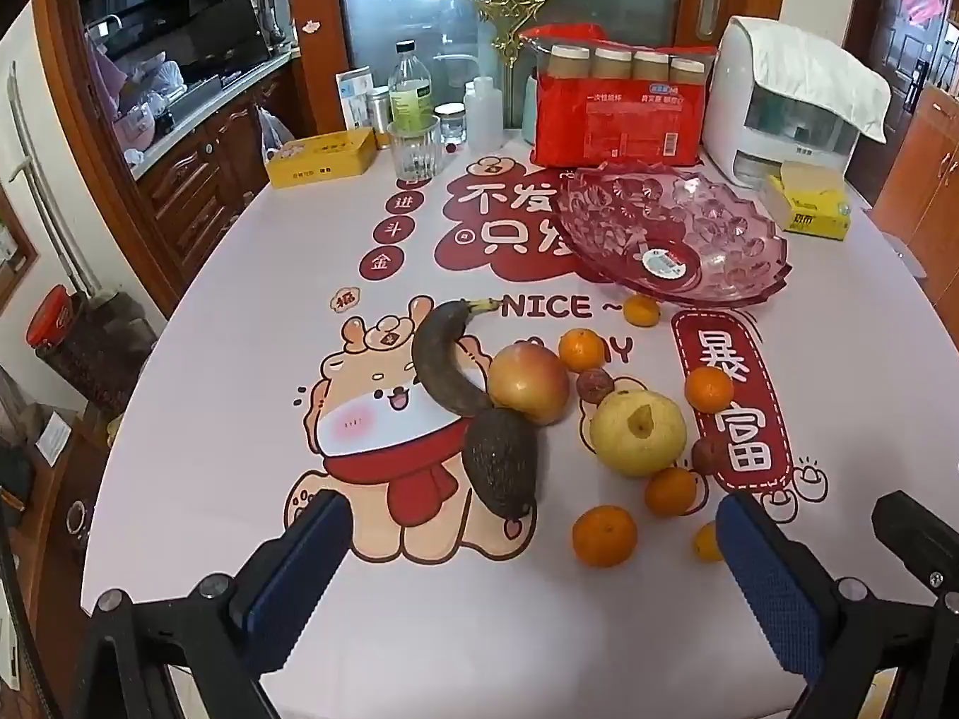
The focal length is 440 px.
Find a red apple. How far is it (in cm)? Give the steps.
Pixel: (530, 382)
Endpoints: (491, 361), (568, 399)
Size in the image = sqrt((568 - 491)^2 + (399 - 361)^2) = 86 px
Actual size ≈ 6.5 cm
Depth = focal length * actual size / size in the image = 440 * 6.5 / 86 = 33.3 cm
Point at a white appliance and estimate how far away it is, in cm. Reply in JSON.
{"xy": [779, 105], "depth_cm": 48.9}
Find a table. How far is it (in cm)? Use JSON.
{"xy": [249, 388], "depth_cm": 37.3}
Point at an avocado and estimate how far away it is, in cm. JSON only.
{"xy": [502, 462], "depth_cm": 29.0}
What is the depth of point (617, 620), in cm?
26.6
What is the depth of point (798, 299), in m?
0.46
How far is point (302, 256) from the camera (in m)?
0.49
